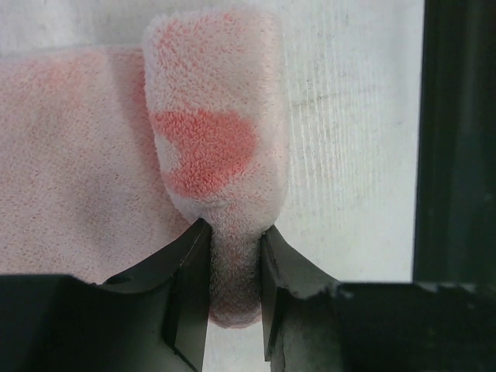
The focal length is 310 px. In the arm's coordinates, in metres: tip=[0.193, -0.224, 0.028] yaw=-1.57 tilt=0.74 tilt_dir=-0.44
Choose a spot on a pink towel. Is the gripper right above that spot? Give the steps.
Pink towel: pixel (87, 207)
Going straight down, the gripper lands at: (236, 224)
Error right in the picture ≈ -0.067 m
Error up in the picture ≈ 0.011 m
Picture right, in the arm's axes = (cos(yaw), sin(yaw)) = (cos(-1.57), sin(-1.57)) = (0.001, -1.000)
Picture up, in the arm's axes = (-sin(yaw), cos(yaw)) = (1.000, 0.001)
Move = error right × picture right + error up × picture up = -0.067 × (0.001, -1.000) + 0.011 × (1.000, 0.001) = (0.011, 0.067) m
Target = tip + move = (0.193, -0.224) + (0.011, 0.067) = (0.204, -0.157) m
Distance to move = √(0.011² + 0.067²) = 0.068 m
Lined up (within 0.02 m)? 0.068 ≥ 0.02, so no
